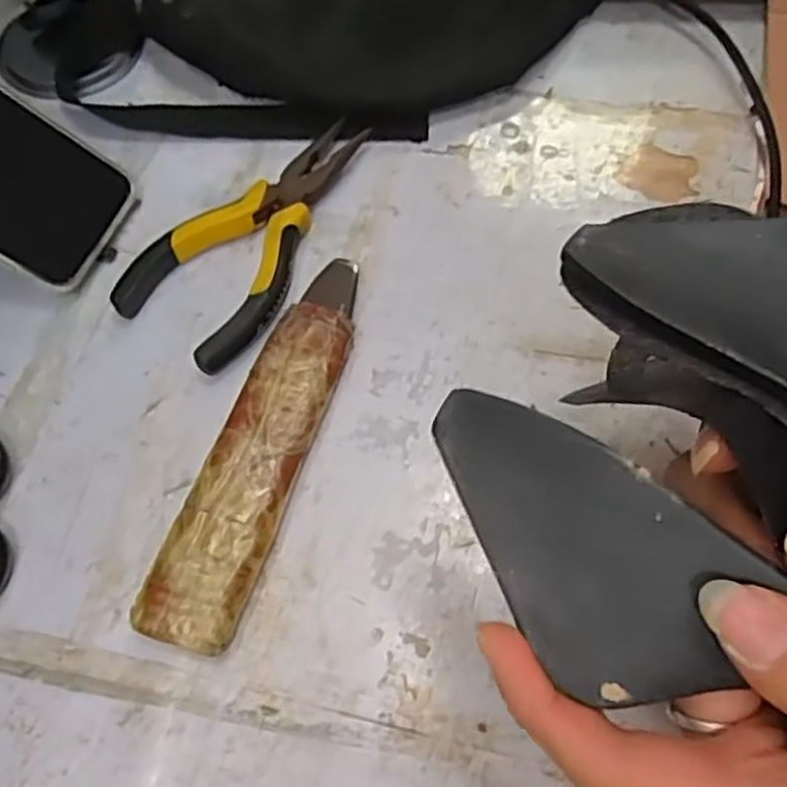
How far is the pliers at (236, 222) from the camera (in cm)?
38.1
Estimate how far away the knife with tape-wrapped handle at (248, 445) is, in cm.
33.5
